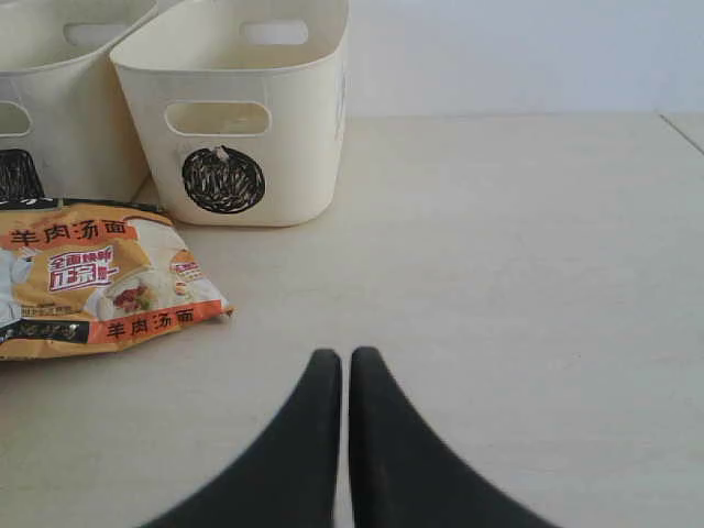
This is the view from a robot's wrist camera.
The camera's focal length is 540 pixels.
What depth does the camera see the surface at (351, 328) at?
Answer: About 373 mm
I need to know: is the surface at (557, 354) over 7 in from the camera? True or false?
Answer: True
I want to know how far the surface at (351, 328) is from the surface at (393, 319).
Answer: About 30 mm
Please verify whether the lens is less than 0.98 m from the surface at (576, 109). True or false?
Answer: True
